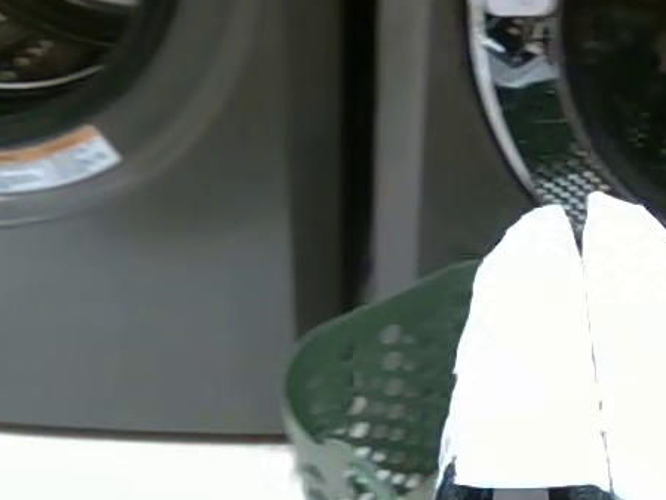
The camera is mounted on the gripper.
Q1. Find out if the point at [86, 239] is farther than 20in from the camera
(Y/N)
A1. Y

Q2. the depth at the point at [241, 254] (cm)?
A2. 93.8cm

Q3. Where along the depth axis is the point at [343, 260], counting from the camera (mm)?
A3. 957mm

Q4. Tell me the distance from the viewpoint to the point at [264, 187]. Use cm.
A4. 88.9cm

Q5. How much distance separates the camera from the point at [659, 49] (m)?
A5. 0.703m

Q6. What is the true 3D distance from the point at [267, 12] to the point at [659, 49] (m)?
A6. 0.306m

